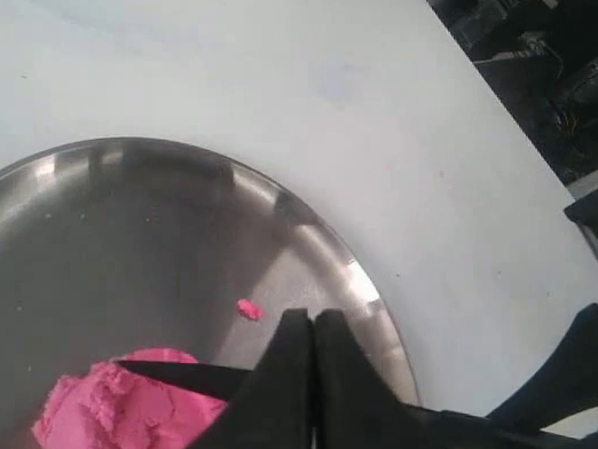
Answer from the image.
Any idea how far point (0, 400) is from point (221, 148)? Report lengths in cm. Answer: 19.8
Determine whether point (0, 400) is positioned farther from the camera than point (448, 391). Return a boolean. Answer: false
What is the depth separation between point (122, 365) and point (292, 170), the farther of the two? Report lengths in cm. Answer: 17.4
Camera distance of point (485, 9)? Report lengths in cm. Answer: 244.7
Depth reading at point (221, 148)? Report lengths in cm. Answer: 36.7
